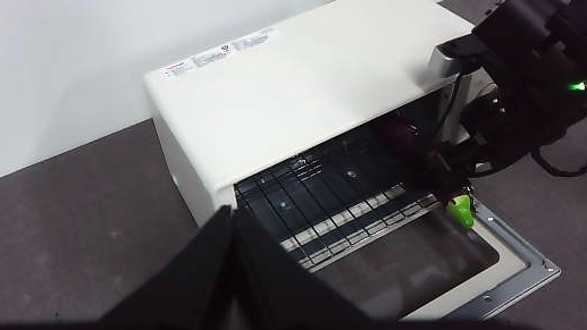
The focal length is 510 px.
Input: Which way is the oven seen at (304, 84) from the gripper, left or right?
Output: right
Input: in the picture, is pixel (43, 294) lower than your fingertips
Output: yes
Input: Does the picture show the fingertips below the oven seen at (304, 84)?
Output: yes
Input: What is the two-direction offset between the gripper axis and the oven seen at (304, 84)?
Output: 0.077 m right / 0.087 m down
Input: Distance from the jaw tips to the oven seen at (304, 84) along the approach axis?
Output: 0.423 m
